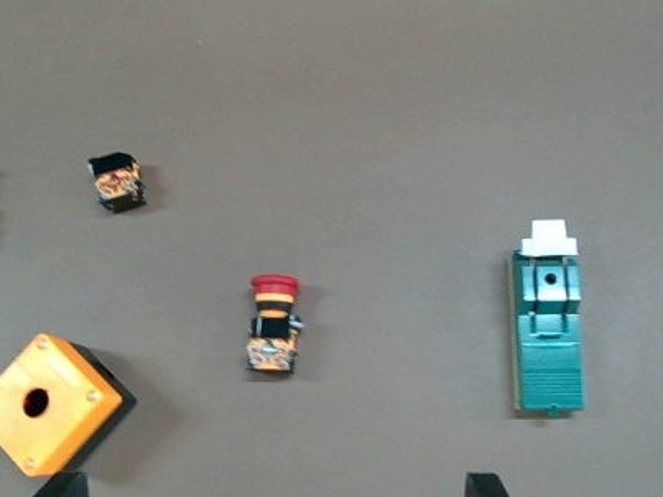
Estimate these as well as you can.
[INFO] distance from camera to the point at (440, 491): 46.4 cm.
[INFO] Euclidean the point at (114, 221)–the point at (440, 491): 35.4 cm.
[INFO] distance camera to the point at (114, 221): 56.3 cm.
[INFO] the point at (377, 10) range from camera: 59.3 cm.
[INFO] depth of the point at (306, 265): 52.9 cm.
[INFO] measured depth of the point at (17, 129): 60.6 cm.
[INFO] the point at (160, 385) depth (from camera): 51.4 cm.
